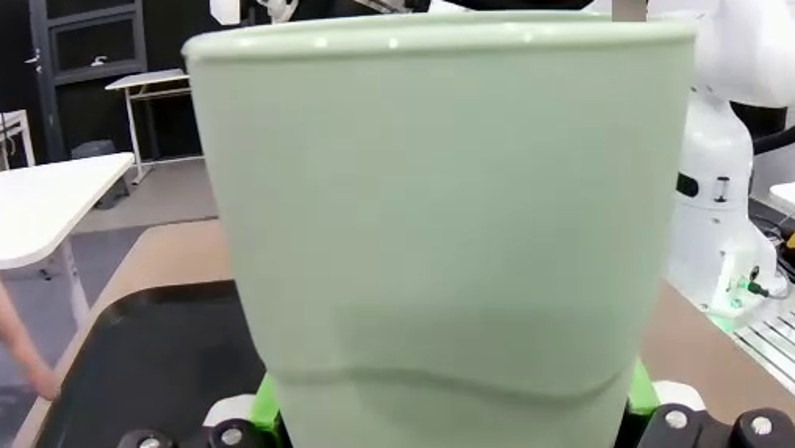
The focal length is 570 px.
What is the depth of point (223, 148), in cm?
6.8
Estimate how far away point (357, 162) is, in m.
0.062
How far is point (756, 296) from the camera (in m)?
0.717
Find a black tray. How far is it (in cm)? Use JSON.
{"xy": [171, 351], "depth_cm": 43.7}
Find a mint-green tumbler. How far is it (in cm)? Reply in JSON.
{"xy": [446, 187], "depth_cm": 6.3}
